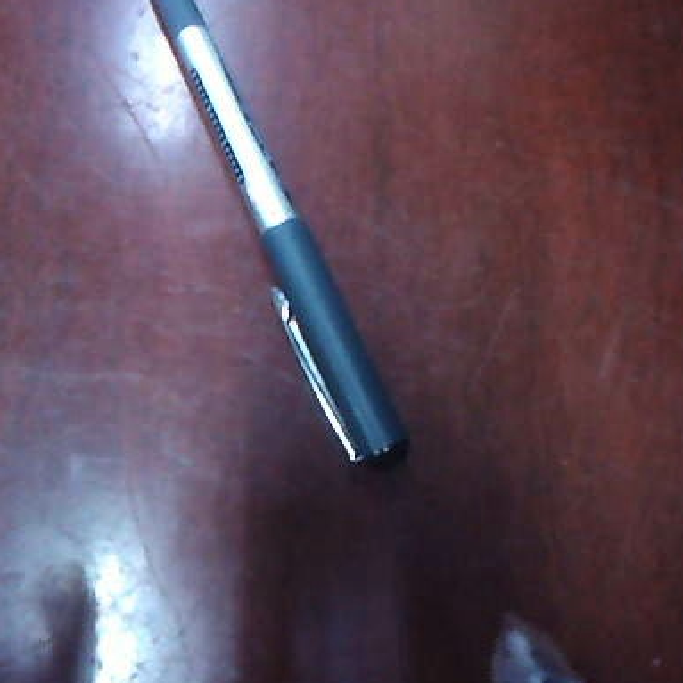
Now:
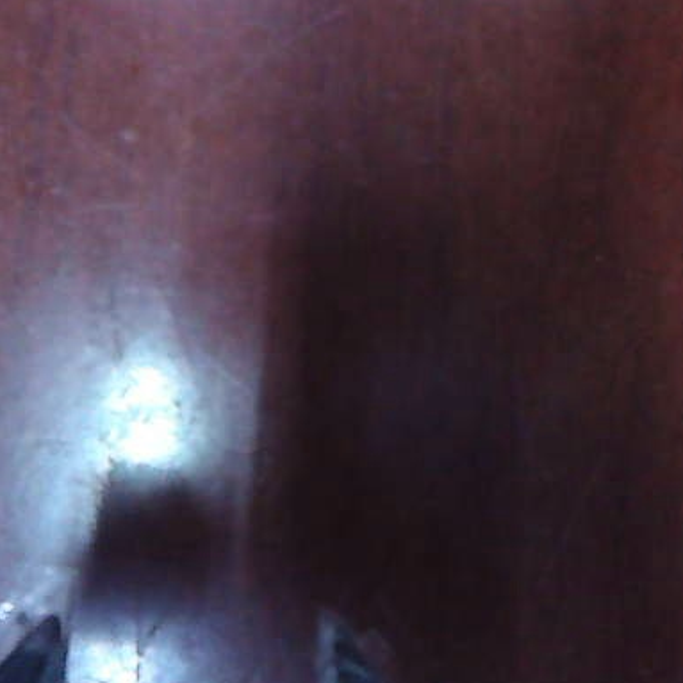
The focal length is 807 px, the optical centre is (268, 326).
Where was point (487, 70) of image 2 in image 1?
[408, 16]
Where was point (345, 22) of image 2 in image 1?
out of view
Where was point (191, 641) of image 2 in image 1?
[174, 441]
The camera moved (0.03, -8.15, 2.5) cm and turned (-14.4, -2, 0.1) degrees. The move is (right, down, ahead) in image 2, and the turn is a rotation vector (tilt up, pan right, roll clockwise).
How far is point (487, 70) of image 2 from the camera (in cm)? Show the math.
Match in image 1: (408, 16)
Lens distortion: small
Without the rotation = (408, 16) rotated by (14.4, 2, -0.1) degrees = (459, -252)
Disparity in y = -252 - 70 = -322 px
Pixels from centre = -252 - 326 = -578 px
Depth = (focal length × move down - pixels from centre × move ahead) / disparity = (807 × (-8.15) - (-578) × 2.5) / (-322) = (-6577.05 - (-1445)) / (-322) = -5132.05 / (-322) = 15.9 cm
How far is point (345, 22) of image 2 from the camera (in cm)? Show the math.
Match in image 1: out of view, so can't triangulate
Estimated depth ≈ 16.0 cm
